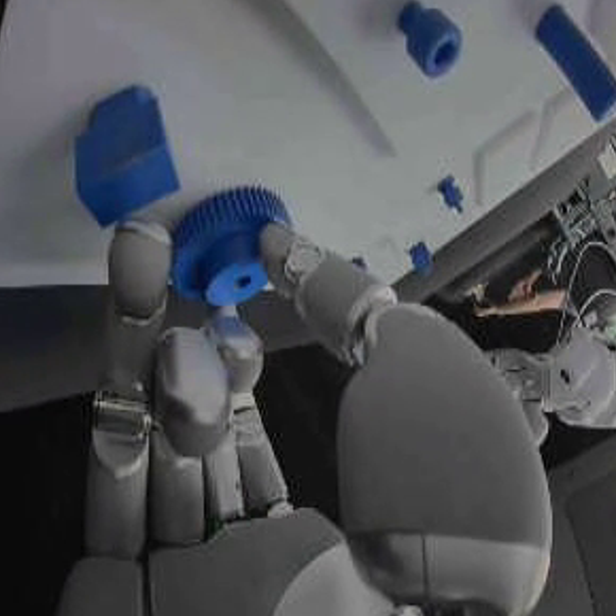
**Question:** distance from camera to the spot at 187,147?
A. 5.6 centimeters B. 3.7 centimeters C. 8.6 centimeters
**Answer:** C. 8.6 centimeters

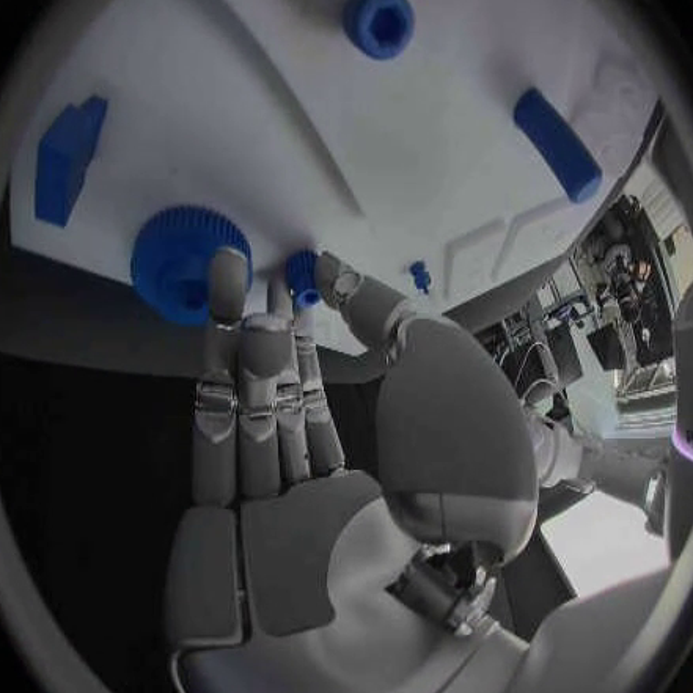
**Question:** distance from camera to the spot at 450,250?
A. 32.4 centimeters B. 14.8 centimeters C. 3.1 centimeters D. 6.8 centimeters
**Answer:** B. 14.8 centimeters

